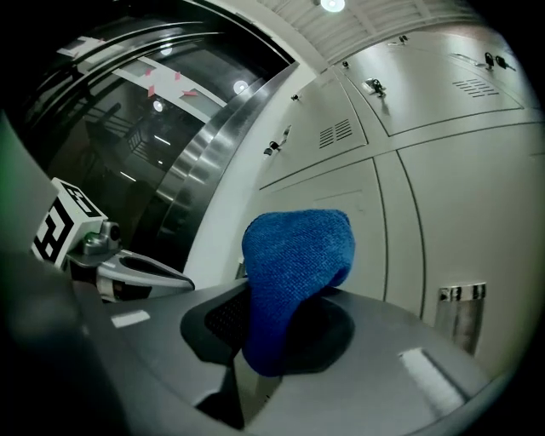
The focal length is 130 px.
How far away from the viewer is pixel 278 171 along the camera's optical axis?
0.302 meters

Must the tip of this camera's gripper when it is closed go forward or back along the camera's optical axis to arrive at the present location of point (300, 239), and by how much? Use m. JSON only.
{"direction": "back", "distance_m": 0.033}

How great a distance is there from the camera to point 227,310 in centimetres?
6.1

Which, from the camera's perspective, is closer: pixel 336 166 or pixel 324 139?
pixel 336 166

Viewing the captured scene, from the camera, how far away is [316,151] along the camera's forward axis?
225 millimetres

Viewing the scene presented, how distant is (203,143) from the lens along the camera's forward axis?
18.95 inches

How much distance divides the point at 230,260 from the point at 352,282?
25.9cm

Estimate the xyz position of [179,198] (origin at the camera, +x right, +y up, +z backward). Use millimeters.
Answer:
(-204, 38, -243)

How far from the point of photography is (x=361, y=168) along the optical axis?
0.452 feet

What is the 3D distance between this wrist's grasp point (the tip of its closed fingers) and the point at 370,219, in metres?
0.114

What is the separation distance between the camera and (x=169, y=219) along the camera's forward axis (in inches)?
8.84

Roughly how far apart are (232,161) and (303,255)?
36.1 centimetres

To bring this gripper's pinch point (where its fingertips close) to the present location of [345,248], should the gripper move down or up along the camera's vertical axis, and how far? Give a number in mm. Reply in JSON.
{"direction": "up", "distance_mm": 34}

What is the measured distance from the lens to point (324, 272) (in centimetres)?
6.3

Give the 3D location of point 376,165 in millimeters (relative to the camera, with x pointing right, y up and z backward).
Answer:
(123, 60, -122)

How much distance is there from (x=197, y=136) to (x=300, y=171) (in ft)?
1.725

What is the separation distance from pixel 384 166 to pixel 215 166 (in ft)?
1.128

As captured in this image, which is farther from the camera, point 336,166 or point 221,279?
point 221,279

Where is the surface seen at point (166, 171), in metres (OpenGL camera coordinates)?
(-0.397, 0.167, -0.384)

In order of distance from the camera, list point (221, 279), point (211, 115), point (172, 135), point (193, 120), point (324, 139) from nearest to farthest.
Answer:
1. point (324, 139)
2. point (221, 279)
3. point (172, 135)
4. point (193, 120)
5. point (211, 115)

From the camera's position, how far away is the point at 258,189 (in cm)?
34.4

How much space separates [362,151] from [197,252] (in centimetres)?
37.0

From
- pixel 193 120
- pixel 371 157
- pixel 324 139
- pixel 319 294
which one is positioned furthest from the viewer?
pixel 193 120

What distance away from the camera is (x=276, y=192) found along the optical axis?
0.266 metres

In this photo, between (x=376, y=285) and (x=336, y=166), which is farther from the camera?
(x=336, y=166)

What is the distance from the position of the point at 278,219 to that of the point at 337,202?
3.69 inches

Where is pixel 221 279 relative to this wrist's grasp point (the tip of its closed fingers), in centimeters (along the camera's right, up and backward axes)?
(-11.8, -10.2, -17.6)
